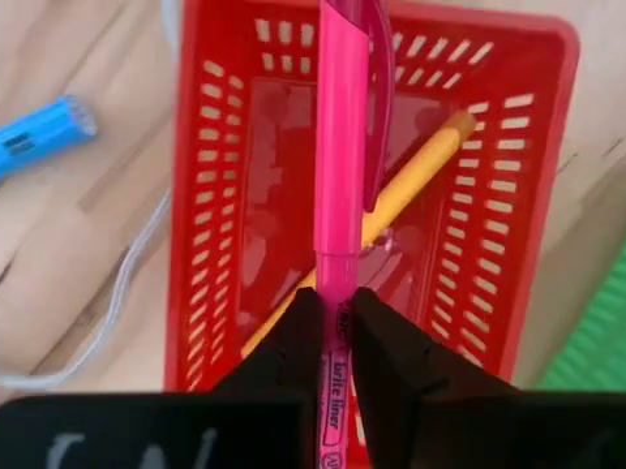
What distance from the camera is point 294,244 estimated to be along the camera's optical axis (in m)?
0.18

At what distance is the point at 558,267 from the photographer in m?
0.19

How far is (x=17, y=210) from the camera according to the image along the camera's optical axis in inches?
7.10

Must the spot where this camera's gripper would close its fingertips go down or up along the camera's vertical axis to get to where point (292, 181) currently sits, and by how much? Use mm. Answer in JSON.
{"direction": "up", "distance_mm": 43}

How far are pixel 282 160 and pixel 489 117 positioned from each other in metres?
0.08

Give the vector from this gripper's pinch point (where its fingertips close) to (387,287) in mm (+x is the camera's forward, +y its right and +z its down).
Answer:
(80, 27, 4)

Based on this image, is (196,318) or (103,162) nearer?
(196,318)

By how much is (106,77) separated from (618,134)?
218mm

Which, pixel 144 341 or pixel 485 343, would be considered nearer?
pixel 485 343

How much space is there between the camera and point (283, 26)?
5.30 inches

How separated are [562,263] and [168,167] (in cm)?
18.0

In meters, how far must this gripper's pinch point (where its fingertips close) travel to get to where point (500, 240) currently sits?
0.07

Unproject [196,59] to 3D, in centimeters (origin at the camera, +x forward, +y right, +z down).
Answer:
(12.1, -3.4, -5.1)

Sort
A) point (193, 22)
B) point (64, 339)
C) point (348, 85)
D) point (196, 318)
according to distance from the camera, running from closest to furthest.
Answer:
point (348, 85) → point (193, 22) → point (196, 318) → point (64, 339)

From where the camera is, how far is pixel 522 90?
137 millimetres

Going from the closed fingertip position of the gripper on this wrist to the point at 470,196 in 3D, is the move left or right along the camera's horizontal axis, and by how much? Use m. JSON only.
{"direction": "right", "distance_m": 0.054}

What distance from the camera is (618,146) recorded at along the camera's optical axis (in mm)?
184

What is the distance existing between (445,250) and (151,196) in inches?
5.04

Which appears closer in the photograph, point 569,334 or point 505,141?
point 505,141

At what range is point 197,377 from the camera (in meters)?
0.15

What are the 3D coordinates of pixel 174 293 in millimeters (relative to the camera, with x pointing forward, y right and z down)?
(131, -44, 19)

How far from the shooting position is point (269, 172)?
180 millimetres

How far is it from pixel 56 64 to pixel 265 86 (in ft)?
0.29

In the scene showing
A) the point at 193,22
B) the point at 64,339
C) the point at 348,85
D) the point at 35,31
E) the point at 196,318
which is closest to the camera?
the point at 348,85

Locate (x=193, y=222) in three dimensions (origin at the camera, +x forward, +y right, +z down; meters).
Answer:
(0.135, -0.039, -0.004)

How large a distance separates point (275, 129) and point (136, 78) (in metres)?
0.06

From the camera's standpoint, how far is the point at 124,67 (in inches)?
6.76
